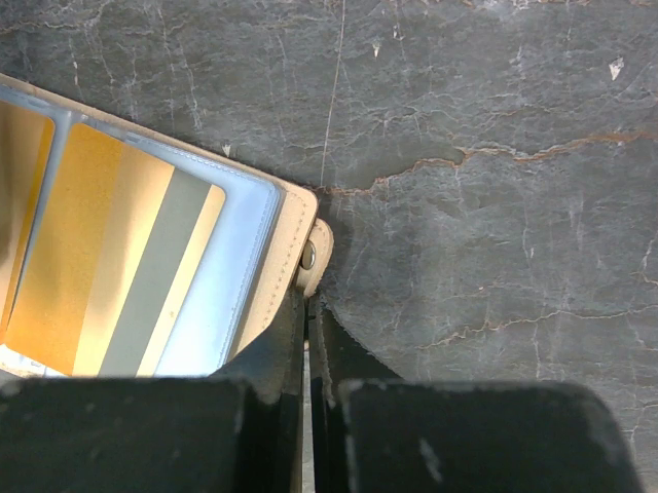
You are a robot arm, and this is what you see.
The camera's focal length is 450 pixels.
Input: Tell me how far into the scene the surface at [179, 319] sits, measured from the camera. I need it in millimetres. Reply in plain English.
Output: 147 mm, roughly.
Input: Work out how far the orange-gold card at pixel [100, 267] is from the surface at [402, 266]. I need it in millimetres. Reply in plain English.
Output: Close to 101 mm.
Input: I'd like to know the distance between the surface at [7, 127] and the surface at [64, 251]. I need it in millimetres. Reply in plain English.
Output: The distance is about 43 mm.
Input: i need the depth for the surface at [64, 251]
I need it in millimetres. Reply in plain English.
Output: About 145 mm from the camera.
Input: The orange-gold card at pixel [100, 267] — depth (millimetres)? Reply in plain English.
Output: That's 145 mm.
Input: From the camera, how far is the surface at [7, 127] (millimetres)? Reply in plain English.
Output: The camera is 139 mm from the surface at [7, 127].
